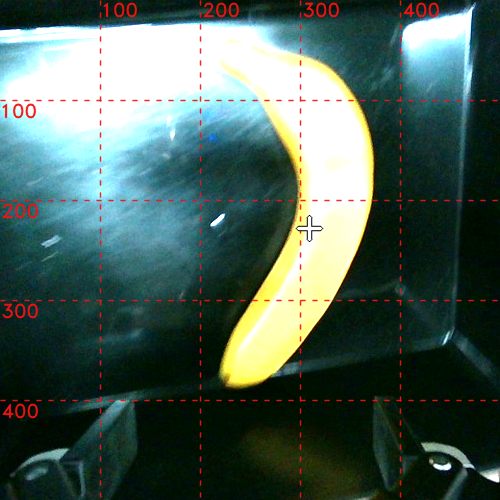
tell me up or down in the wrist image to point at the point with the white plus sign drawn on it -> Shift up, then it points at the point with the white plus sign drawn on it.
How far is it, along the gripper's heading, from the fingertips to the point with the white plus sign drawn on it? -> Close to 5.4 centimeters.
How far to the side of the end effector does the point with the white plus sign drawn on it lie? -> About 2.5 centimeters right, I think.
